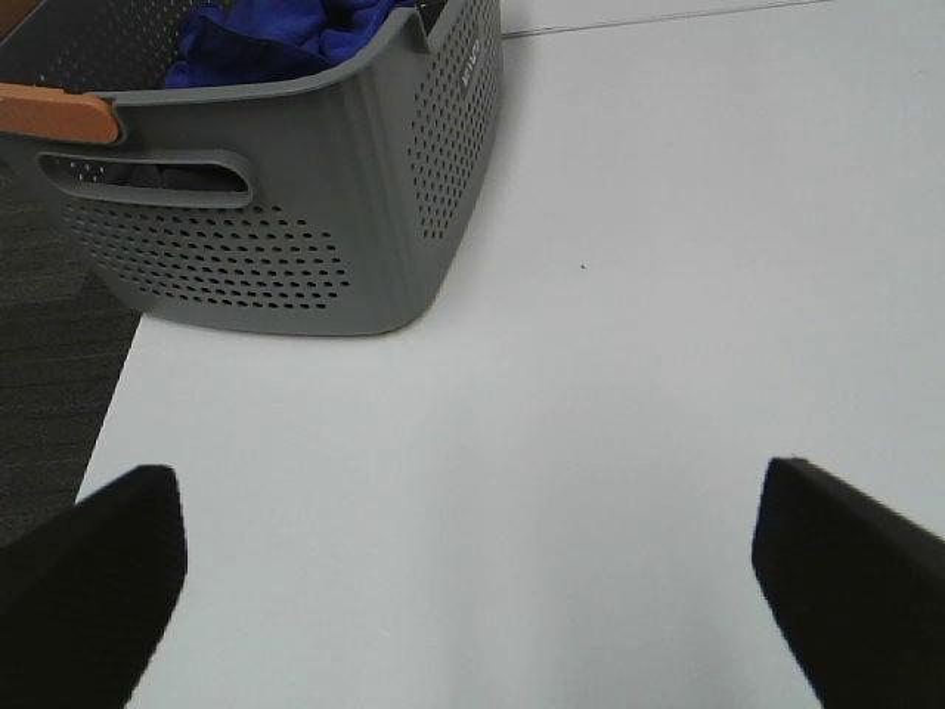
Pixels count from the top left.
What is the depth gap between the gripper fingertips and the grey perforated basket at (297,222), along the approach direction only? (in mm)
Around 281 millimetres forward.
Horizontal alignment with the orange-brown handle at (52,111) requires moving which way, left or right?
Looks like left.
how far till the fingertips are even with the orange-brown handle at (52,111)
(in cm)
25.4 centimetres or so.
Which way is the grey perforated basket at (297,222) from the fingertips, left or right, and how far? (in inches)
3.4 inches left, roughly.
